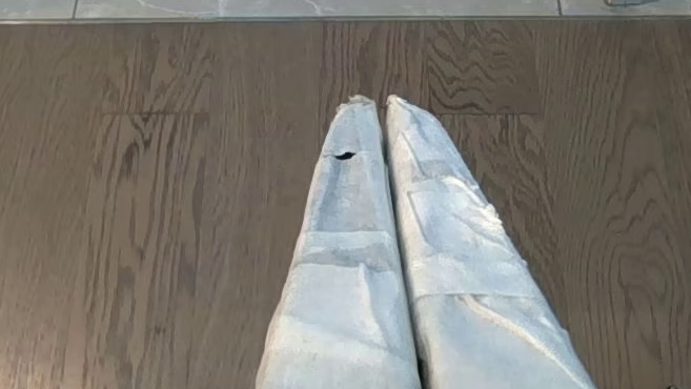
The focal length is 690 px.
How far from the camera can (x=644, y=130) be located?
2.624ft

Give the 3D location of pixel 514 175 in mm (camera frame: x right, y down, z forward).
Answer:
(189, -23, 778)

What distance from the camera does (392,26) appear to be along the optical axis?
2.763 feet

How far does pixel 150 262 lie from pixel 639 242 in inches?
20.74

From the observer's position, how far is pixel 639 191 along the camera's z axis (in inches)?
30.47

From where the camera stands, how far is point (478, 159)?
2.562ft

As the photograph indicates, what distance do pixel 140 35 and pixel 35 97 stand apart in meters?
0.15

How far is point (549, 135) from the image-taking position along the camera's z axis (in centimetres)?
79.6

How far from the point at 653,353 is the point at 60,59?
74.4 centimetres

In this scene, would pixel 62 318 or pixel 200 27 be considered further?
pixel 200 27

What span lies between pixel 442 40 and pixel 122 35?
0.40m

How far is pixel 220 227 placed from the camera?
2.460 ft

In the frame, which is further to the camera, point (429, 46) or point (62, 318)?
point (429, 46)

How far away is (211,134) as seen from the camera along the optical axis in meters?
0.79

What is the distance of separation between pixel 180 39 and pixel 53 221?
0.869 ft

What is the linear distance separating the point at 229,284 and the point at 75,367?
0.574ft

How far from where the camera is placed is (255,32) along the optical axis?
83.7 centimetres

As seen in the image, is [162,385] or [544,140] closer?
[162,385]

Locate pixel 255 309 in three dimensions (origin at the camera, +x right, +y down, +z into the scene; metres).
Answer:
(-0.096, 0.119, 0.719)

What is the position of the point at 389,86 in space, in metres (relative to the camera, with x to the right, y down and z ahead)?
(0.051, -0.128, 0.808)

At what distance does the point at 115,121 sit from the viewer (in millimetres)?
792
